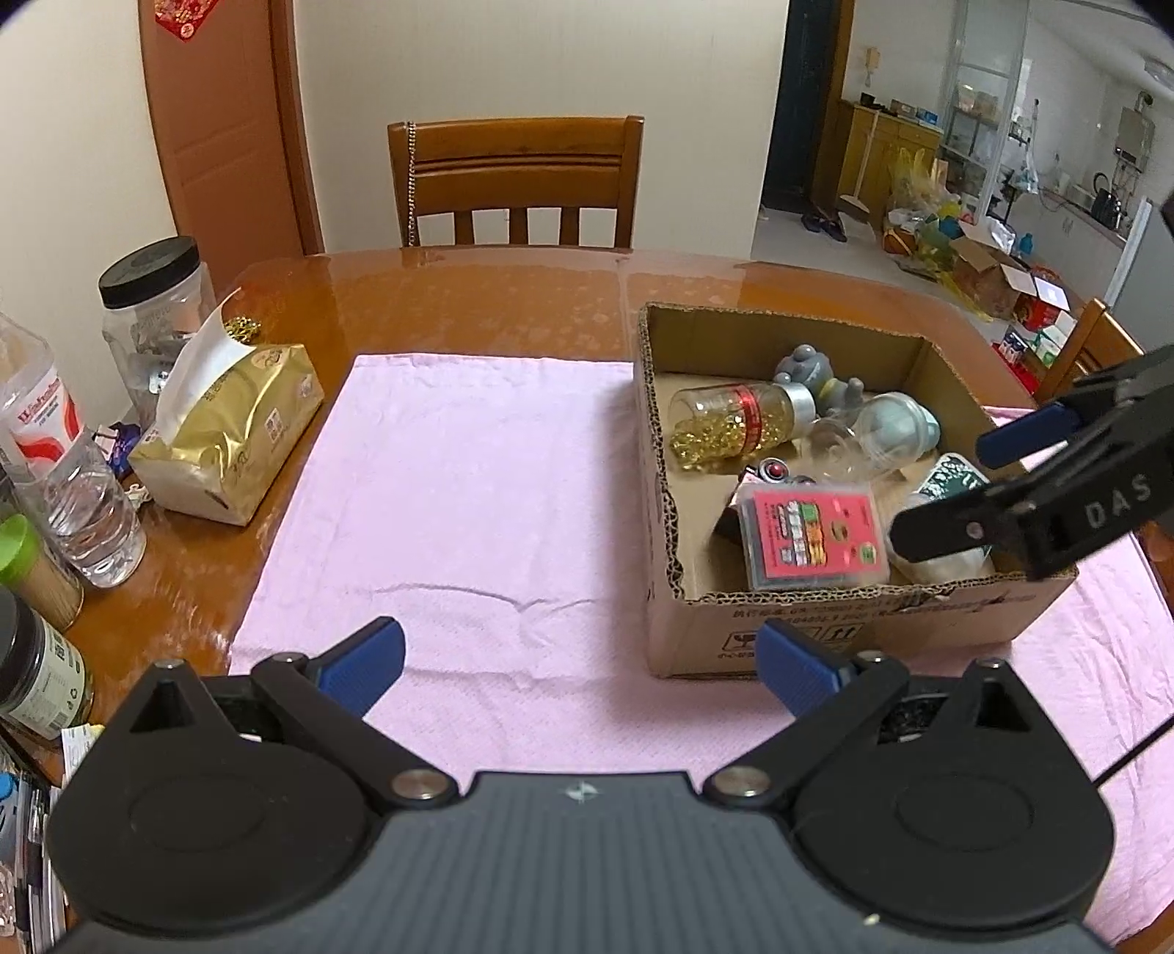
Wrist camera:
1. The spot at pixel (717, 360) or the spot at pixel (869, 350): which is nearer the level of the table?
The spot at pixel (717, 360).
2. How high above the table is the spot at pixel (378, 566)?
~0.0 cm.
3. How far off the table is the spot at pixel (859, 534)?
~6.1 cm.
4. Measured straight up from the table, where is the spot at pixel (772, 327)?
~5.9 cm.
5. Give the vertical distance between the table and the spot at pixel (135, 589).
~0.0 cm.
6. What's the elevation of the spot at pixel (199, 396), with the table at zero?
~6.9 cm.
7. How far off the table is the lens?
~25.6 cm.
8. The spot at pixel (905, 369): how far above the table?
~4.0 cm.
